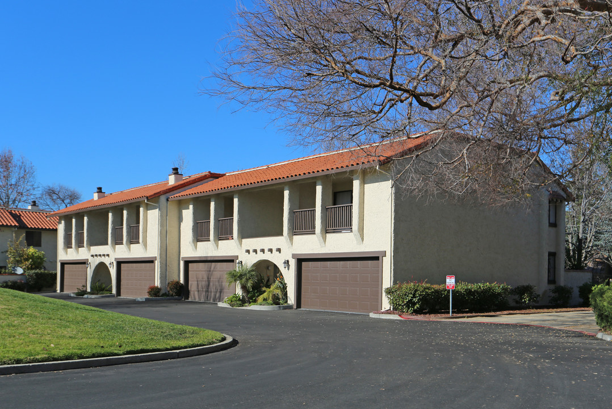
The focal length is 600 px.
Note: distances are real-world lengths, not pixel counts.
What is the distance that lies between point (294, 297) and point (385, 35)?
14535 mm

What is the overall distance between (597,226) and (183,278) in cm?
2614

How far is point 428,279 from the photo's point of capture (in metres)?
23.0

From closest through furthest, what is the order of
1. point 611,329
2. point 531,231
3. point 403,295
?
point 611,329 → point 403,295 → point 531,231

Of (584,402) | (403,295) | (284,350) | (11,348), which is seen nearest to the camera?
(584,402)

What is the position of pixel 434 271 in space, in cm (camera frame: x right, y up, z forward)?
(495, -260, 2331)

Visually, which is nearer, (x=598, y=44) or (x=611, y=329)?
(x=598, y=44)

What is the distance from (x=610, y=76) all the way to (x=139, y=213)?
28.1 metres

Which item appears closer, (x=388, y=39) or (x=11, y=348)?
(x=11, y=348)

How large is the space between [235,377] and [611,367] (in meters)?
6.35

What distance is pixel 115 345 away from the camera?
11.5 meters

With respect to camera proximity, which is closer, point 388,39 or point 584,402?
point 584,402

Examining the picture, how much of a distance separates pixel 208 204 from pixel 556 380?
24.9 m

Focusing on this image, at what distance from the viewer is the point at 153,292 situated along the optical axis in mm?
31875

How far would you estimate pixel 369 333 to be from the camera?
15688 mm

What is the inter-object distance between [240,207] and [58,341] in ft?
56.1

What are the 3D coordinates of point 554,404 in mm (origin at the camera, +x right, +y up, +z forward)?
(3052, -2454, 7387)

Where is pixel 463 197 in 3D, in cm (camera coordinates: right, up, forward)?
(574, 24, 2197)

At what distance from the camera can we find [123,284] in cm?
3581

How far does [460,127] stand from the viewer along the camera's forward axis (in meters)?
14.5

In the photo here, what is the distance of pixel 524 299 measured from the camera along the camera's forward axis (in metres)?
26.4

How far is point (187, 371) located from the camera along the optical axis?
986 cm

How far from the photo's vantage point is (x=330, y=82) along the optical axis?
13430 millimetres
